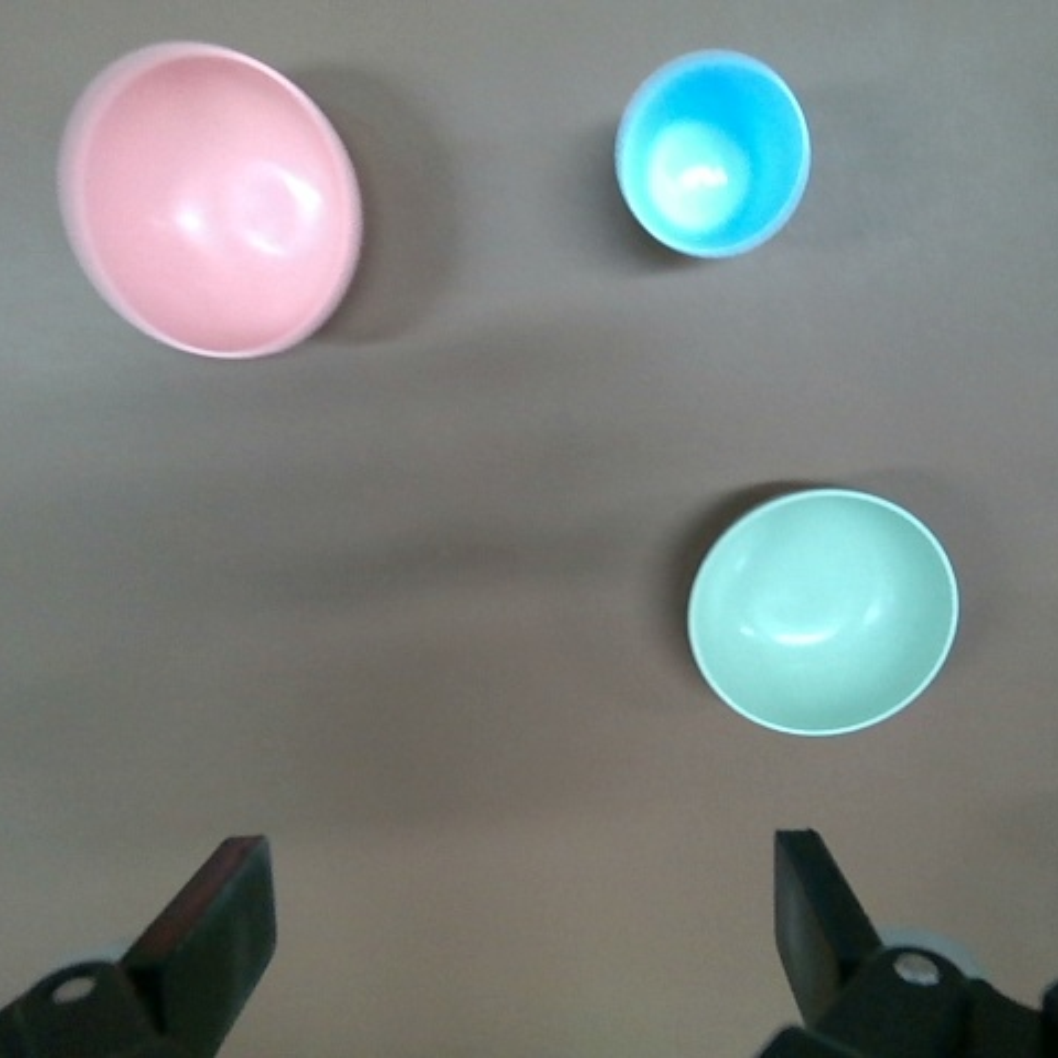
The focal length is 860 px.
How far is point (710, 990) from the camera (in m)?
0.574
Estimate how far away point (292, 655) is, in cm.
51.9
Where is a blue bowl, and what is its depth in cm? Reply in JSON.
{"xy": [713, 137], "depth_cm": 41.2}
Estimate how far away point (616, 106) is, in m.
0.420
